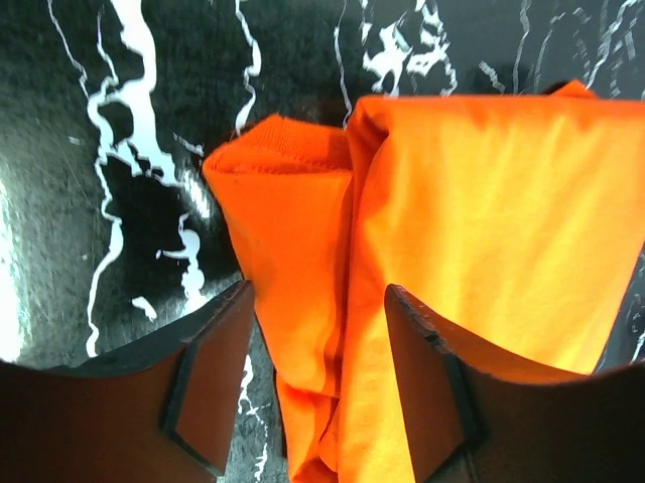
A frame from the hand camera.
Along the tool's pointing axis, how far past the tip is the orange cloth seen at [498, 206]? Tell me briefly.
Answer:
That'd be 4.2 centimetres.
In this wrist-cam shot, is the orange cloth on the left or the right side of the fingers? Tell me briefly.
Answer:
Right, no doubt.
